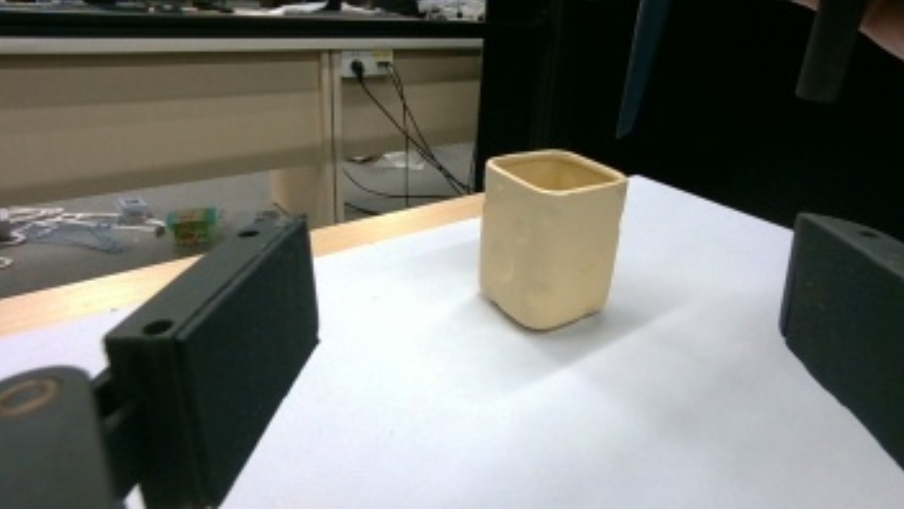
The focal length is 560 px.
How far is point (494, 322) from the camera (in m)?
0.409
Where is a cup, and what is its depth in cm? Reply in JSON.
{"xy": [553, 194], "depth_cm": 35.3}
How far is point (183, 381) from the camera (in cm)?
6.3
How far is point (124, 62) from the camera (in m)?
1.289
